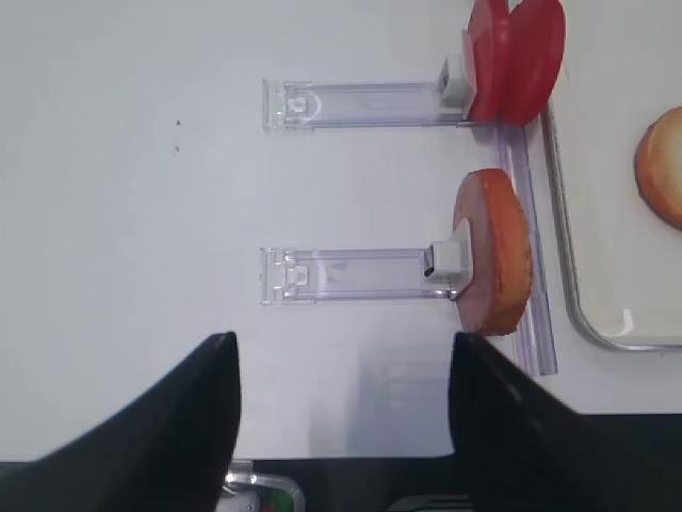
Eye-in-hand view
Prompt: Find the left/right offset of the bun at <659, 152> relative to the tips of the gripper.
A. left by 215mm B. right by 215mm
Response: B

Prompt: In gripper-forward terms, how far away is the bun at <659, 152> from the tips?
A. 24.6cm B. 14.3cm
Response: A

